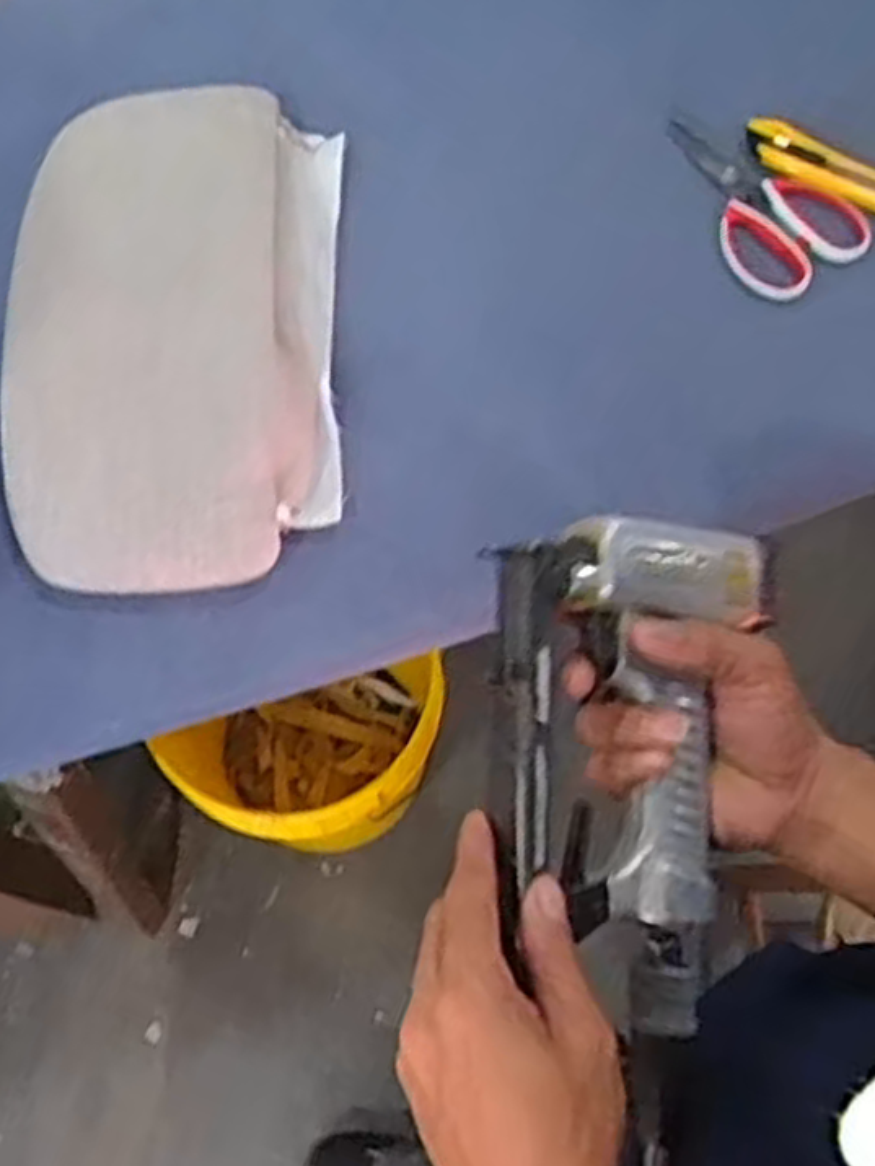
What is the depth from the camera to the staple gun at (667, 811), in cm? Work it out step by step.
Edge pixels: (637, 517), (637, 1034)
Actual size across the line of sight ≈ 21.4 cm
Size in pixels = 1034 − 517 = 517 px
Focal length ≈ 1130 px
Distance = focal length × actual size ÷ size in pixels = 1130 × 21.4 ÷ 517 = 46.8 cm
